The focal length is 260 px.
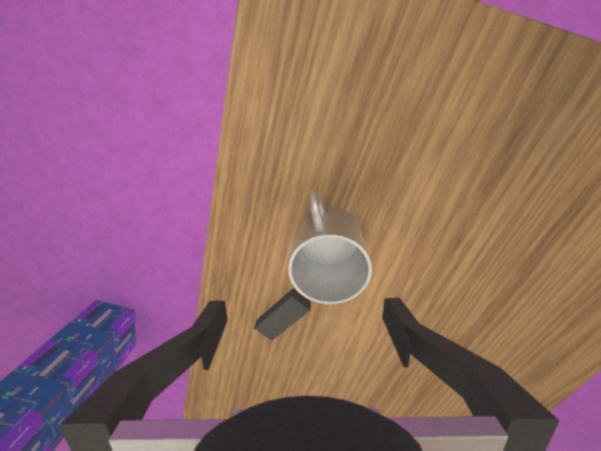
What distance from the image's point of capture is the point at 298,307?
37.0 centimetres

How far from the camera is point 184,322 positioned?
67.03 inches

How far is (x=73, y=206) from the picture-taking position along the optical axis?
1.400 meters

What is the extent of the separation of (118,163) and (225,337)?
4.092 ft

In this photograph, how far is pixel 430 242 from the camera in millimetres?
334

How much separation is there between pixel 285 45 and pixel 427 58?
0.461ft

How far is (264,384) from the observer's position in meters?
0.481

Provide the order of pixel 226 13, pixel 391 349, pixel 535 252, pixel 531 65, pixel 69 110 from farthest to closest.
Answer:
1. pixel 69 110
2. pixel 226 13
3. pixel 391 349
4. pixel 535 252
5. pixel 531 65

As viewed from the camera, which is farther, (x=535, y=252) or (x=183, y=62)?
(x=183, y=62)

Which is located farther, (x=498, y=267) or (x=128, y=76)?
(x=128, y=76)

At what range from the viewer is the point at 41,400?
115.5 cm

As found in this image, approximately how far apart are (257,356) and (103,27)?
4.561ft

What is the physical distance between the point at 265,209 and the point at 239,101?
0.127 metres

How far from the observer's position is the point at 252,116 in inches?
11.32

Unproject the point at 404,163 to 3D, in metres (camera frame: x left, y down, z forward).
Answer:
(-0.119, -0.071, 0.296)

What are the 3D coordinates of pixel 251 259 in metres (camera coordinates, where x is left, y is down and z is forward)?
(0.070, 0.049, 0.367)

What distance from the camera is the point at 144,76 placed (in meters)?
1.105

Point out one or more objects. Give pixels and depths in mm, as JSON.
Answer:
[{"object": "mug", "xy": [329, 257], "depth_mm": 351}, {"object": "block", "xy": [283, 315], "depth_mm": 378}]
